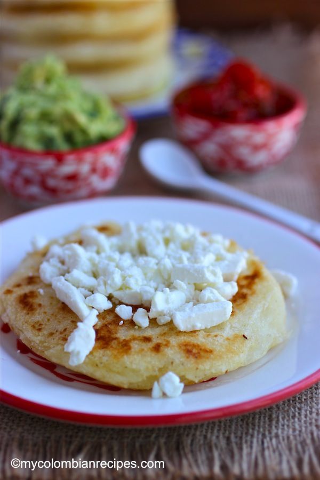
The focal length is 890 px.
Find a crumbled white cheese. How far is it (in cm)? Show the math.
Location: (146, 273)
Edges: (39, 269), (236, 278)
Size in pixels = sqrt((236 - 39)**2 + (278 - 269)**2) = 197 px
Actual size ~ 7.7 cm
Distance = focal length * actual size / size in pixels = 890 * 7.7 / 197 = 34.8 cm
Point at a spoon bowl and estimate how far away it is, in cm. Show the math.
Location: (170, 164)
Edges: (142, 146), (199, 182)
Size in pixels = sqrt((199 - 142)**2 + (182 - 146)**2) = 67 px
Actual size ~ 3.7 cm
Distance = focal length * actual size / size in pixels = 890 * 3.7 / 67 = 49.1 cm
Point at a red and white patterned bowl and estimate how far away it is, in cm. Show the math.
Location: (238, 135)
Edges: (176, 133), (297, 135)
Size in pixels = sqrt((297 - 176)**2 + (135 - 133)**2) = 121 px
Actual size ~ 6.6 cm
Distance = focal length * actual size / size in pixels = 890 * 6.6 / 121 = 48.5 cm
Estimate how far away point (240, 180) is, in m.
0.502
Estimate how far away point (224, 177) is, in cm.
50.3
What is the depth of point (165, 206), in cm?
41.5
